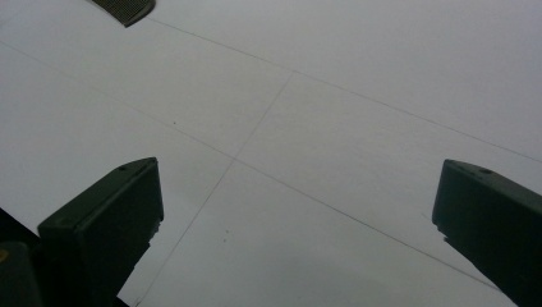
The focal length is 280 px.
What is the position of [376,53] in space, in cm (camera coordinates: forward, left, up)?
(23.4, -9.0, 8.6)

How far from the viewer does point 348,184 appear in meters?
0.183

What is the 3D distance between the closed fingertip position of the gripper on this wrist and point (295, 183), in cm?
7.5

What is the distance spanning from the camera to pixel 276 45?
0.245 meters

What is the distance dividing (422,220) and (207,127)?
6.28 inches

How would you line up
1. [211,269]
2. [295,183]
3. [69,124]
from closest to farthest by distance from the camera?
[211,269], [295,183], [69,124]

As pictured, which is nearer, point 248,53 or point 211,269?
point 211,269

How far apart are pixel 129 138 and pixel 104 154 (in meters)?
0.021

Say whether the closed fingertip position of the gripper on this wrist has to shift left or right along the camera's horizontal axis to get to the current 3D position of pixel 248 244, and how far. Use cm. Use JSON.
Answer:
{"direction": "left", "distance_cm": 2.2}

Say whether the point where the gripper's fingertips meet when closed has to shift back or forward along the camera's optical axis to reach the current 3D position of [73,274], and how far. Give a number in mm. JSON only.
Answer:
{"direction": "back", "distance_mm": 53}

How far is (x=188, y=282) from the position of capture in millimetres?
163

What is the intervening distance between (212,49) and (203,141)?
0.095 meters

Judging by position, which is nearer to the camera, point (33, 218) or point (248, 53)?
point (33, 218)

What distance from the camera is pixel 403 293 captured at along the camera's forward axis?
153 mm

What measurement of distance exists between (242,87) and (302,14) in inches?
3.96

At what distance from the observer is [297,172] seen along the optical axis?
7.47 inches

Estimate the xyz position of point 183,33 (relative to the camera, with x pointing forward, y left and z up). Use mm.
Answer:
(261, 82, 114)

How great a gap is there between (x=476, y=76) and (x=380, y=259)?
16.6cm

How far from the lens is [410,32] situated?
9.52 inches

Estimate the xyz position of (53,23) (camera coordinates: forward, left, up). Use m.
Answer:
(0.286, 0.226, 0.136)

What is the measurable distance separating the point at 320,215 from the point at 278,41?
159mm

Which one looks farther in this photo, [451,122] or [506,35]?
[506,35]

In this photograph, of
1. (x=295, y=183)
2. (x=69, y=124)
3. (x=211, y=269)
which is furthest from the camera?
(x=69, y=124)

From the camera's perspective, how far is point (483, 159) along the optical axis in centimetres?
18.6

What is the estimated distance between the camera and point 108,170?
0.654 ft

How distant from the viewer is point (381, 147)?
0.194 m

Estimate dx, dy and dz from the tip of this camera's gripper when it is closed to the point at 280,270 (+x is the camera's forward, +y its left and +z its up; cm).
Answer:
(5.0, 0.3, -6.0)
